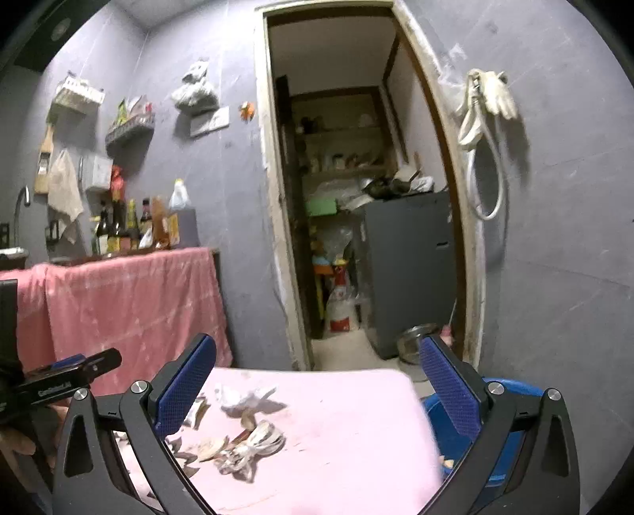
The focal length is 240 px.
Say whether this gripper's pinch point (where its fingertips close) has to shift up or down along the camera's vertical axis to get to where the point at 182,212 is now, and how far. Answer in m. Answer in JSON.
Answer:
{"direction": "up", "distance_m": 0.199}

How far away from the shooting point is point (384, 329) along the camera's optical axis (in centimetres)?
121.4

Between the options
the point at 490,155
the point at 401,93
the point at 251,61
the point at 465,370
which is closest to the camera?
the point at 465,370

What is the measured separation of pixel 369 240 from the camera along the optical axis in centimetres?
116.7

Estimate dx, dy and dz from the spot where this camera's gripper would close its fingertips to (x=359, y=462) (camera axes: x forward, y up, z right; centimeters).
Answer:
(6.9, -18.2, 4.9)

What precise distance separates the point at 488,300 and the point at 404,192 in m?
0.77

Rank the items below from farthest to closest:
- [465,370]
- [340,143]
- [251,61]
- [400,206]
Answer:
1. [340,143]
2. [400,206]
3. [251,61]
4. [465,370]

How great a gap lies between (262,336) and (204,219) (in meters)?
0.49

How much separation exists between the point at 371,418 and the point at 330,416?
0.06 metres

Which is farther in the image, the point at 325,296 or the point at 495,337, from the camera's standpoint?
the point at 325,296

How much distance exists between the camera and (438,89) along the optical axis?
2.339ft

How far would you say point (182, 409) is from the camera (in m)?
0.07

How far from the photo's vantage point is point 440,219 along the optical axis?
114.6 cm

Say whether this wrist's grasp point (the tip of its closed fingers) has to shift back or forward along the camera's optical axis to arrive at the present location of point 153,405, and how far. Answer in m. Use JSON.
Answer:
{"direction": "back", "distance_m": 0.073}

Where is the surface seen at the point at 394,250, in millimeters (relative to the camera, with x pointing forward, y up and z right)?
(1166, 65, 399)

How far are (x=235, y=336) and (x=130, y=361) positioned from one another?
537 millimetres

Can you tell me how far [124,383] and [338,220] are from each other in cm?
186.9

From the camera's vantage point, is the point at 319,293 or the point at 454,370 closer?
the point at 454,370

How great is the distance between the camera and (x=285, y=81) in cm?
152.8

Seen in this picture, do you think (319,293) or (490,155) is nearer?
(490,155)

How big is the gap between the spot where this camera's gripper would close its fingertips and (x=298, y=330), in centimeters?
76.9

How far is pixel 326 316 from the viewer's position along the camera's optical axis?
5.876 feet

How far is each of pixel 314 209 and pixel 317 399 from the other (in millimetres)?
1734

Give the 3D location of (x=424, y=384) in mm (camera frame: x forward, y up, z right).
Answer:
(966, -572, 518)

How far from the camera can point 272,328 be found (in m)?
0.86

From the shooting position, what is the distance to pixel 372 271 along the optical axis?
1.18 m

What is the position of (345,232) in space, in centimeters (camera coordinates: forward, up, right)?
(199.1, 25.4, 25.7)
